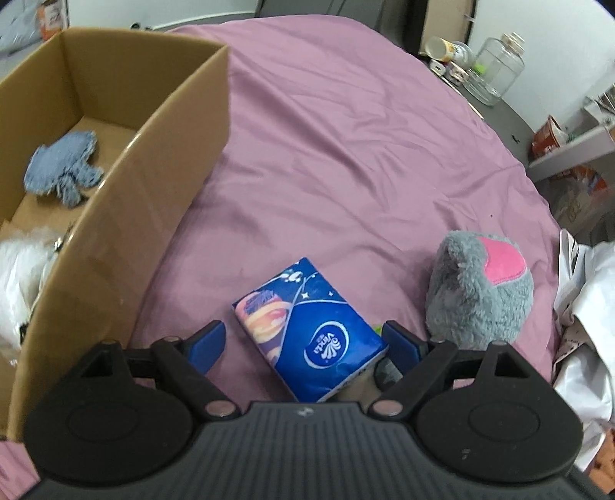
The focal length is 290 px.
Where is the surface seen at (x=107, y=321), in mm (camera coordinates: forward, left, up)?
(93, 79, -26)

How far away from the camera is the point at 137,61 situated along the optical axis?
0.412 feet

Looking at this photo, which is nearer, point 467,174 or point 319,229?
point 319,229

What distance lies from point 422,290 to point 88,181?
25.1cm

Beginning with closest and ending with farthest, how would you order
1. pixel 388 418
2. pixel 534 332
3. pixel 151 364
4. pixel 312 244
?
pixel 388 418, pixel 151 364, pixel 312 244, pixel 534 332

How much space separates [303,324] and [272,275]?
0.153 feet

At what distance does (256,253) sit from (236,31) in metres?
0.305

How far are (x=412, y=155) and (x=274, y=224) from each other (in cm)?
17.2

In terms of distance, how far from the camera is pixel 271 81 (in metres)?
0.244

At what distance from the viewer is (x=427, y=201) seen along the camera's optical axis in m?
0.244

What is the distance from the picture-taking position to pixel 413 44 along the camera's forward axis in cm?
48.6

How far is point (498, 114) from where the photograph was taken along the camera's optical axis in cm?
54.0

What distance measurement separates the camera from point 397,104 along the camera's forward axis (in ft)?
0.985

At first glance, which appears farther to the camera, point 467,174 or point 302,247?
point 467,174

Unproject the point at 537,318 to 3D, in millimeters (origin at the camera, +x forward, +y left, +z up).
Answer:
(225, -249, -66)

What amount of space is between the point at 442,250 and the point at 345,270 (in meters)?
0.069

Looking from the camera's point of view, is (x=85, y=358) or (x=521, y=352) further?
(x=521, y=352)

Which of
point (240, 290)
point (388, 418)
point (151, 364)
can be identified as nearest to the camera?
point (388, 418)

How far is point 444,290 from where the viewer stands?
16.7 centimetres

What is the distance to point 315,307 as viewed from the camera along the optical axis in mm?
143

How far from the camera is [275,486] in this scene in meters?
0.037

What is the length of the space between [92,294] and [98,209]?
0.099 feet

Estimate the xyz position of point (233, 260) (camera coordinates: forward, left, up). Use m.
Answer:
(0.173, 0.044, -0.002)
